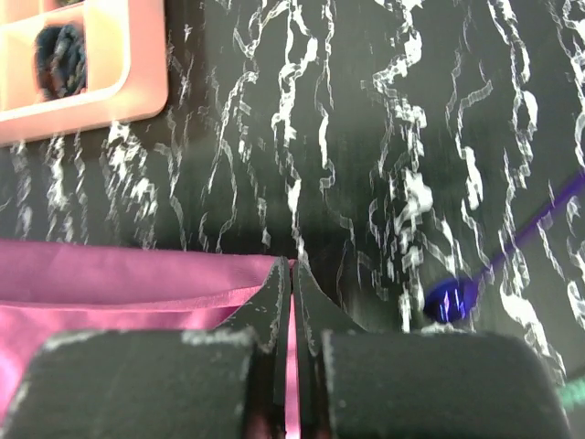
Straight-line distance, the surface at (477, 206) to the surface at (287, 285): 28.9 cm.
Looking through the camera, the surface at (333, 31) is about 38.5 cm away.
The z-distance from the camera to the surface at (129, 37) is 35.1 cm.
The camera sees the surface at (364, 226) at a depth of 36.4 cm.
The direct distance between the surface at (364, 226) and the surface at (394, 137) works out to 9.5 cm.
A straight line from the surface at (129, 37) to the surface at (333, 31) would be 20.9 cm long.
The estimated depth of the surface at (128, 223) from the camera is 43.3 cm.
